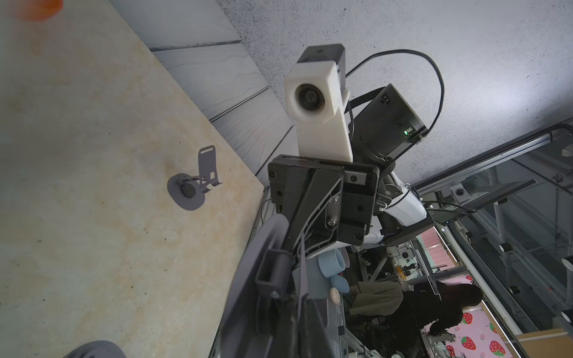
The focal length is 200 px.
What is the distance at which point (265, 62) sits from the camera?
56.9 cm

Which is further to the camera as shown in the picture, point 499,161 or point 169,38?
point 499,161

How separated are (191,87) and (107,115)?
295mm

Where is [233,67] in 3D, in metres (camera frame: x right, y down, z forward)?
(-0.175, -0.335, 0.585)

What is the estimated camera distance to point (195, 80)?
0.60m

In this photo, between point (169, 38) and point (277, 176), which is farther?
point (169, 38)

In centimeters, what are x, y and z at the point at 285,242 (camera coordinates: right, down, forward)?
(-0.5, 3.1, 12.5)

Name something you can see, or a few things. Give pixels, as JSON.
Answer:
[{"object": "opened stand", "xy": [198, 182]}]

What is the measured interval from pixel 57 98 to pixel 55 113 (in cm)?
2.9

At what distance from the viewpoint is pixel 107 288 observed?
0.28 m

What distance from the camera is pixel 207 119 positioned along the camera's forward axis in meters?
0.63

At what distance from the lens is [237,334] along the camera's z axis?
0.264 ft

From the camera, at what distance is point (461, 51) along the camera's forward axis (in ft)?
1.64

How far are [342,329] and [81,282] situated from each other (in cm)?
78.2

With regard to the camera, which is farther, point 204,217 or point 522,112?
point 522,112

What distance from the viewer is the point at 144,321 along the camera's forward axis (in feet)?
0.97

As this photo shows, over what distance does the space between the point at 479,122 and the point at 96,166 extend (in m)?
0.91

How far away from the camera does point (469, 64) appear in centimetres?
51.3
